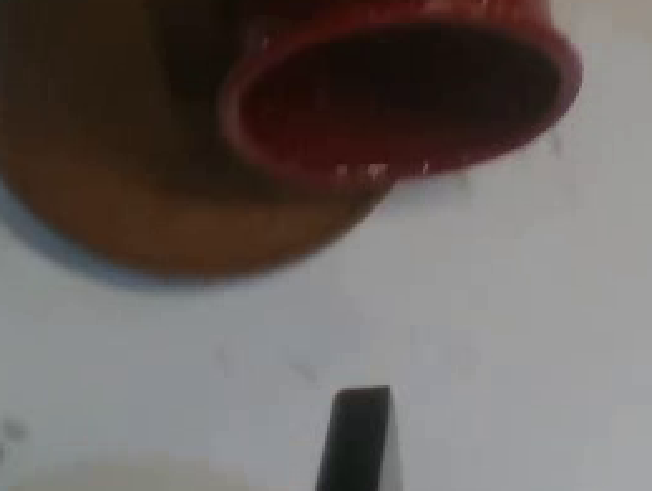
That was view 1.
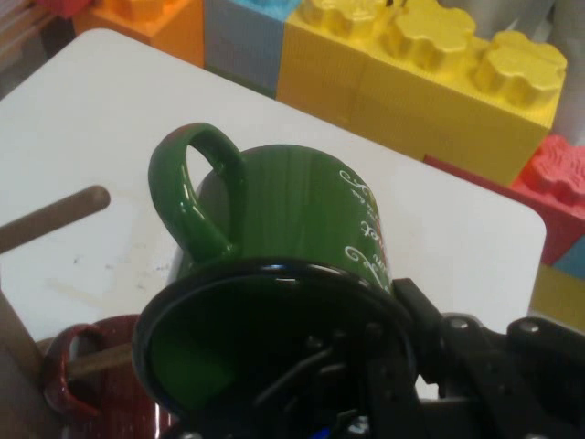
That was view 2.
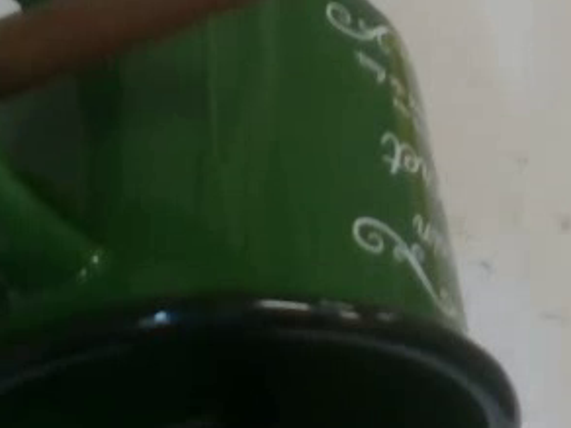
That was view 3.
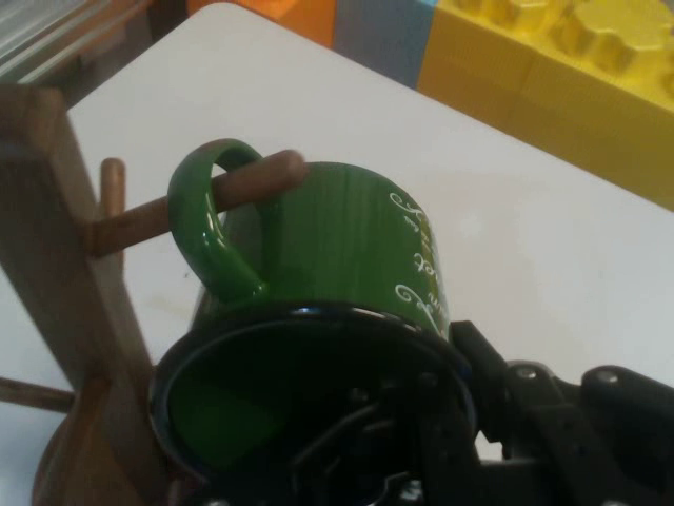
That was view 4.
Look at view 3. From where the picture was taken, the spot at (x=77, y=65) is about 0.15 metres away.
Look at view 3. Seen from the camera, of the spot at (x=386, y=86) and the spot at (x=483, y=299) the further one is the spot at (x=483, y=299).
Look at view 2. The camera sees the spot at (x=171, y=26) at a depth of 0.91 metres.
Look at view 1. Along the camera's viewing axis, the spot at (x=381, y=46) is 0.45 metres out.
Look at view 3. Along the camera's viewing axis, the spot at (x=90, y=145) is 0.17 metres out.
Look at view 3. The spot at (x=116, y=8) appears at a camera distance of 0.14 metres.
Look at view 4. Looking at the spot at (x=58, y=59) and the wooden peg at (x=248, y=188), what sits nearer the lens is the wooden peg at (x=248, y=188).
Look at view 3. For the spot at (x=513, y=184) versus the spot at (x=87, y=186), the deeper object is the spot at (x=513, y=184).
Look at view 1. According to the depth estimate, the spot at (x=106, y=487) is 0.47 metres from the camera.
